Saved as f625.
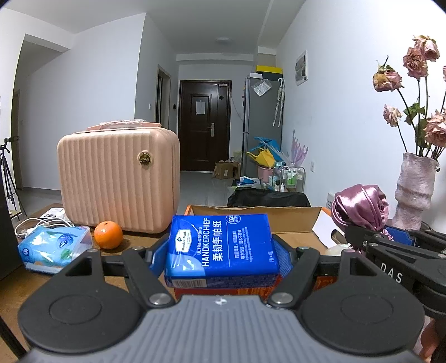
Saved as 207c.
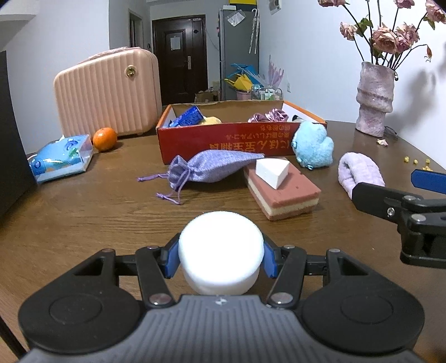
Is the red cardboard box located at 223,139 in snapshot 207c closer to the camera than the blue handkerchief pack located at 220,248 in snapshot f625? no
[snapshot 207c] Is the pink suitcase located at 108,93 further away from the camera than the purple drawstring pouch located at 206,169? yes
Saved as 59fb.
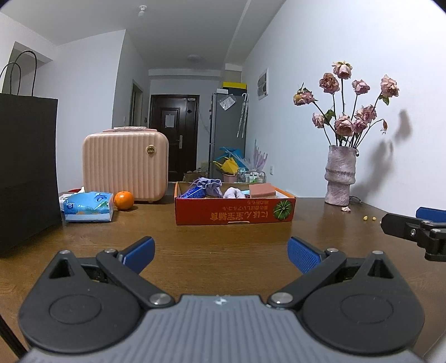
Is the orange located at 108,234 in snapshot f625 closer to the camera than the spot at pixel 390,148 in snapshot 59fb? yes
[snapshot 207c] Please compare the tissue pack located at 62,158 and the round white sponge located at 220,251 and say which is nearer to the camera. the round white sponge
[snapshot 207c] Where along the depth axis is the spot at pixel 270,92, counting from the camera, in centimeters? about 182 centimeters
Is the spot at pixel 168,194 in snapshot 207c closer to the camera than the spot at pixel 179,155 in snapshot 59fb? yes
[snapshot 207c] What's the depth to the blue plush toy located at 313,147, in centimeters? about 33 centimeters
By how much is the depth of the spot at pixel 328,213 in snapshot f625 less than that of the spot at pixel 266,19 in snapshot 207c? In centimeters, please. 151 centimeters
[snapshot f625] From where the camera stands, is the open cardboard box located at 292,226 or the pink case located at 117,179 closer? the pink case
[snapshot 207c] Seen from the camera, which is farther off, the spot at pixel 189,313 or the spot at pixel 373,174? the spot at pixel 373,174
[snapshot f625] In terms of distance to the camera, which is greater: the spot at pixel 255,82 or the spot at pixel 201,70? the spot at pixel 201,70
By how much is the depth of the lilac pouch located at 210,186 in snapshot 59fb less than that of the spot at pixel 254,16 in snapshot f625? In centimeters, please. 169 centimeters
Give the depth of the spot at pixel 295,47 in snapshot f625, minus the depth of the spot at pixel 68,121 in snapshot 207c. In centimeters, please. 156 centimeters
